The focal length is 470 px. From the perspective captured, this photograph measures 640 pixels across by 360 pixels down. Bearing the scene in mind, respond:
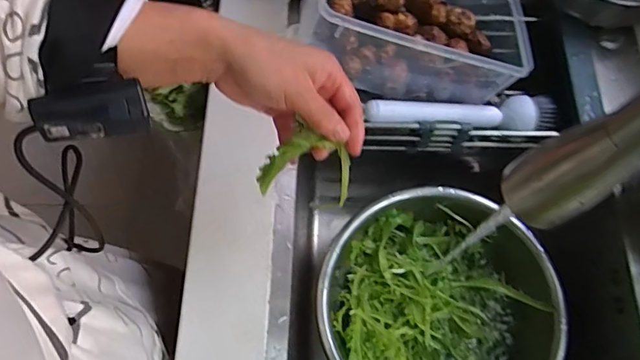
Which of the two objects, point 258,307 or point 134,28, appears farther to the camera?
point 258,307

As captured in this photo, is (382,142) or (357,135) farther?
(382,142)

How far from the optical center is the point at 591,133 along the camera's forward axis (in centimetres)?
26.0

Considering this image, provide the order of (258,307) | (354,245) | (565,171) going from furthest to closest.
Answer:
(354,245) > (258,307) > (565,171)

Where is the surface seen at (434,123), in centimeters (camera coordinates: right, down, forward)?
(14.1, -6.9, 57.3)

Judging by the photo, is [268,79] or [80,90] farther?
[268,79]

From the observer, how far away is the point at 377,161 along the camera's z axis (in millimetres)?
983

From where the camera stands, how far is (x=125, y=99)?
311 mm

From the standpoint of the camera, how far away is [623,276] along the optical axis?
0.520 metres

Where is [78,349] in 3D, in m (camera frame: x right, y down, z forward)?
(-0.166, 0.116, 0.320)

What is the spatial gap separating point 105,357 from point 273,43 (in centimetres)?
25.8

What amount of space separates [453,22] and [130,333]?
0.517 m

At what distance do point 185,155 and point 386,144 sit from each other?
26.4cm

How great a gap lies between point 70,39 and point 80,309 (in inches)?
7.38

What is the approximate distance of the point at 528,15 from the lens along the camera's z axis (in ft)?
2.089

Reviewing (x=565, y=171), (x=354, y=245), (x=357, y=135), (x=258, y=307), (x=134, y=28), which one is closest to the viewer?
(x=565, y=171)

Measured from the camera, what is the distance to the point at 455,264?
2.070ft

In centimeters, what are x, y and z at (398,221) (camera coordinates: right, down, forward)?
(10.5, 5.5, 62.8)

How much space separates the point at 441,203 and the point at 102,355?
0.439 meters

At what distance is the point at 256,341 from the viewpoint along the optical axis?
47.0 cm

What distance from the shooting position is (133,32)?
0.314 metres

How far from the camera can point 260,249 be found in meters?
0.502

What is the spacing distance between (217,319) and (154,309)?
12.3 centimetres
